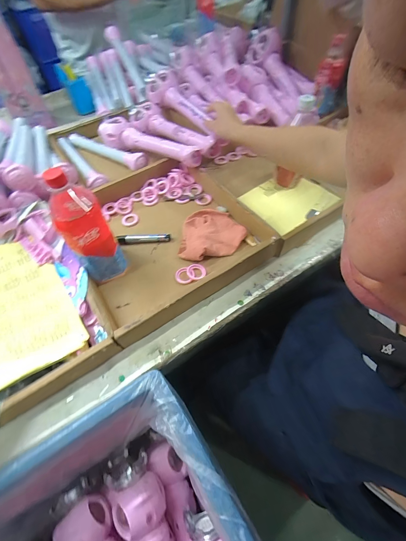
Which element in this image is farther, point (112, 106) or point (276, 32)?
point (112, 106)

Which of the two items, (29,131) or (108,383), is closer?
(108,383)

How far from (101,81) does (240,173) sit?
2.409ft

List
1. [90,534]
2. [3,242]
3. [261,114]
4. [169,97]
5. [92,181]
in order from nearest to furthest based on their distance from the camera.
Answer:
[90,534] → [3,242] → [92,181] → [261,114] → [169,97]

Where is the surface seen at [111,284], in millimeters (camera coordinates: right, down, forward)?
(-182, 27, 497)

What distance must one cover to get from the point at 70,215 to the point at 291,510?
1.021m

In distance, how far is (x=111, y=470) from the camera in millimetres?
505

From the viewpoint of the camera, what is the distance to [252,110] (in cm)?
70.6

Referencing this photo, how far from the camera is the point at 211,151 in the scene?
624 millimetres

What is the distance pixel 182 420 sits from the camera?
348mm

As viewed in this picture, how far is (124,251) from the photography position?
55.3cm

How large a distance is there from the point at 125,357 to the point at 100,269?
0.551 ft

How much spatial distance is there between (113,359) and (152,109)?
71.7cm

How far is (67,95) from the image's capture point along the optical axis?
972 mm

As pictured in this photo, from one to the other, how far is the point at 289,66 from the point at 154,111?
449 millimetres

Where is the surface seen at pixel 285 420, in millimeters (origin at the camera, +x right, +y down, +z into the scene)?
(129, 236, 398)

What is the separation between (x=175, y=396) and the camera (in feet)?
1.207

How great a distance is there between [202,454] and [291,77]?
1015mm

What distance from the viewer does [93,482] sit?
0.514 metres

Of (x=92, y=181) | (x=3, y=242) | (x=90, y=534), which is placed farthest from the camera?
(x=92, y=181)

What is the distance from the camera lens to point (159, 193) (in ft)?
2.099

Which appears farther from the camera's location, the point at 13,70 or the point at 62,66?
the point at 62,66

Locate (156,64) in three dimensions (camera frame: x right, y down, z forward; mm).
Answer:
(-185, -813, 998)
